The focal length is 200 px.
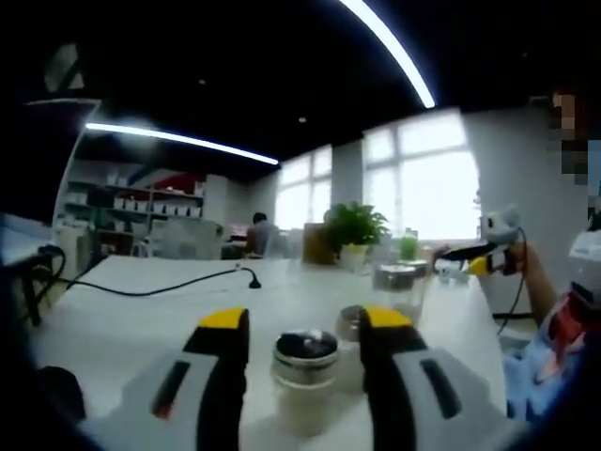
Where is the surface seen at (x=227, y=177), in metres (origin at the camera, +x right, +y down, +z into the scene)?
(-2.233, -1.306, 5.173)

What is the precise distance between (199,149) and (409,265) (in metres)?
5.152

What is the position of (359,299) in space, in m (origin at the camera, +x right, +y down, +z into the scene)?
(0.139, 0.199, 0.474)

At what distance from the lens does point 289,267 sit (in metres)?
1.017

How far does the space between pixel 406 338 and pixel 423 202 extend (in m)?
2.623

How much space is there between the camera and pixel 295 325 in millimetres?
310

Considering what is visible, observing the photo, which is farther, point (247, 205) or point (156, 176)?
point (247, 205)

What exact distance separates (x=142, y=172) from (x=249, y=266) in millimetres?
4823

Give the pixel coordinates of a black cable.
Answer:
(150,293)

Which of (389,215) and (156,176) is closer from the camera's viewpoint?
(389,215)

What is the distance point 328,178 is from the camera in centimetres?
352.7

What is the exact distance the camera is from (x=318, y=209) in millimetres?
3623

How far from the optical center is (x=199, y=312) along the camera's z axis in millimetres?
307

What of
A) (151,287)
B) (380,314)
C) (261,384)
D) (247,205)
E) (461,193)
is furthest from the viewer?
(247,205)

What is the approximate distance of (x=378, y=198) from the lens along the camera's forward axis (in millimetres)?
2725

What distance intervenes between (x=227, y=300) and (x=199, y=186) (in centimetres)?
500.6

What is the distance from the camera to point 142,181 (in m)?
3.503

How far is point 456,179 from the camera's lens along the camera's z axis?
73.16 inches
